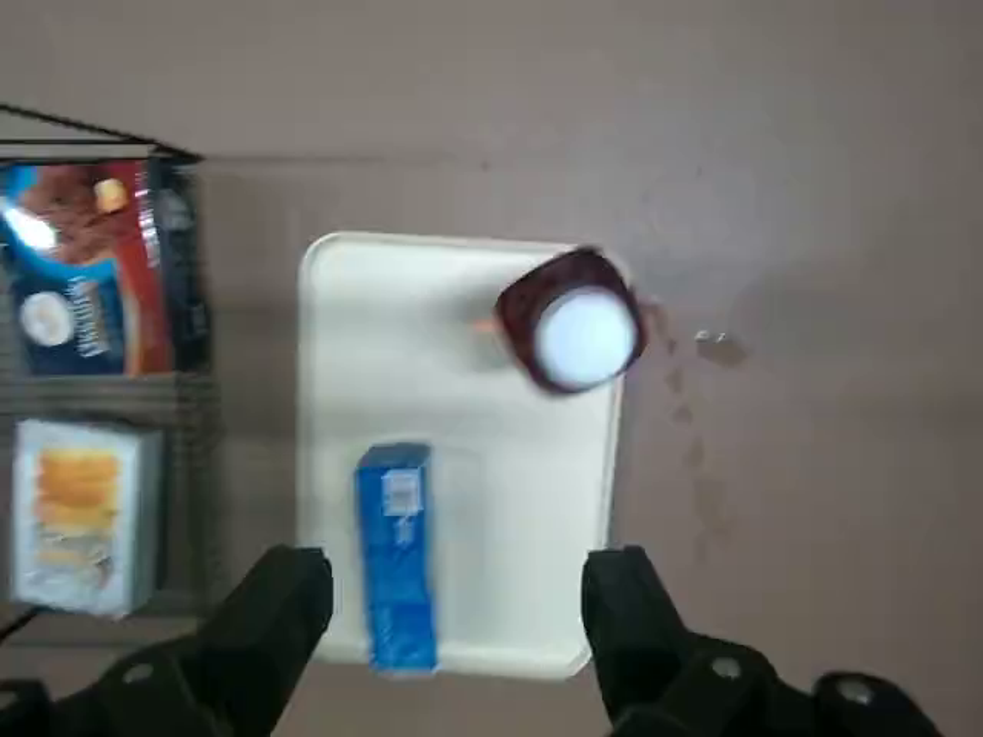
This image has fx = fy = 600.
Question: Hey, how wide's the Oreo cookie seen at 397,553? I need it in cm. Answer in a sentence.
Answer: The physical width of the Oreo cookie seen at 397,553 comes out to 5.5cm.

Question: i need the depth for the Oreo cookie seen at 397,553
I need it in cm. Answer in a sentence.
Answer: In camera coordinates, the Oreo cookie seen at 397,553 has a depth of 46.5cm.

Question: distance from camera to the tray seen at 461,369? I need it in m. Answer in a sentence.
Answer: Measured from the camera, the tray seen at 461,369 is 0.496m away.

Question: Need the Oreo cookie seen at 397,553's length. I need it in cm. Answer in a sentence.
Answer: The longest side of the Oreo cookie seen at 397,553 is approximately 18.7cm.

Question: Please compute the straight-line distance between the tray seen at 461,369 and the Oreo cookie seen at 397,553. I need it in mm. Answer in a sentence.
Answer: Measured in 3D, the distance from the tray seen at 461,369 to the Oreo cookie seen at 397,553 is 156mm.

